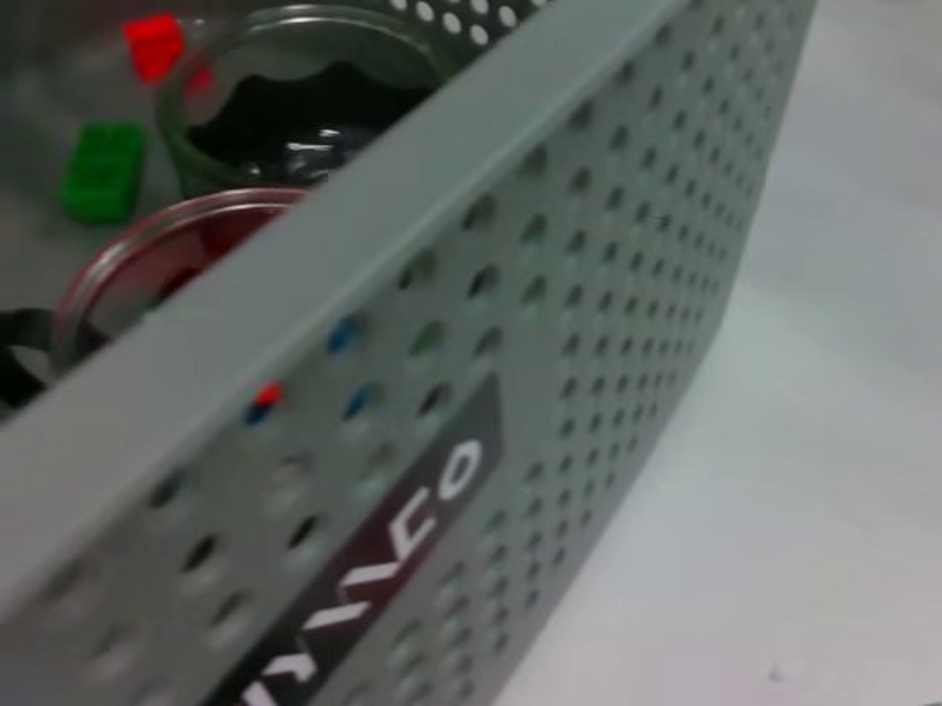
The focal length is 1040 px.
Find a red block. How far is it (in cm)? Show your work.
Pixel: (154, 38)
Opposite edges: (130, 54), (184, 38)
Size in the image = √((184 - 130)² + (54 - 38)²) = 56 px
True size ≈ 1.8 cm
Depth = focal length × true size / size in the image = 1040 × 1.8 / 56 = 33.4 cm
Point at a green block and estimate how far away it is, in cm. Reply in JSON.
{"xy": [100, 188], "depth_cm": 29.3}
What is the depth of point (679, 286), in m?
0.196
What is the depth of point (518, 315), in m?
0.127
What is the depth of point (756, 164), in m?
0.215
